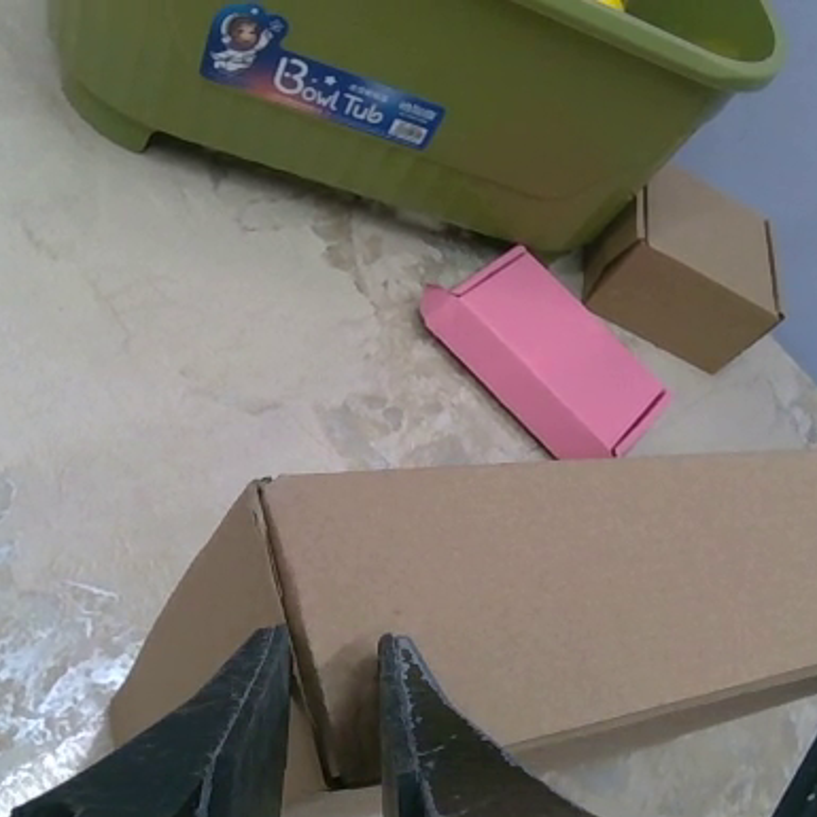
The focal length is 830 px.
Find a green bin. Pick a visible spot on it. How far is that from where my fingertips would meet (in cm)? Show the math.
Where the fingertips would meet: pixel (332, 653), depth ≈ 14.8 cm
Green bin: pixel (503, 117), depth ≈ 41.5 cm
Forward = object depth − fingertip depth = 41.5 − 14.8 = 26.7 cm
Right of the fingertips ≈ 7.2 cm
Down from the fingertips ≈ -22.6 cm
Total distance = √(forward² + right² + down²) = √(26.7² + 7.2² + (-22.6)²) = 35.7 cm
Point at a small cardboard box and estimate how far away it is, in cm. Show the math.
Position in the image: (684, 274)
Edge pixels: (612, 225), (777, 321)
Size in the image = √((777 − 612)² + (321 − 225)²) = 191 px
Physical size ≈ 12.1 cm
Depth = focal length × physical size / size in the image = 830 × 12.1 / 191 = 52.6 cm
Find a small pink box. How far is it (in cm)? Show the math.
Position in the image: (550, 361)
Edge pixels: (469, 279), (631, 444)
Size in the image = √((631 − 469)² + (444 − 279)²) = 231 px
Physical size ≈ 12.8 cm
Depth = focal length × physical size / size in the image = 830 × 12.8 / 231 = 46.0 cm
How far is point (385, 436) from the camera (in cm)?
42.0
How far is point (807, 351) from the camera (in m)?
0.655
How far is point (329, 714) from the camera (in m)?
0.139
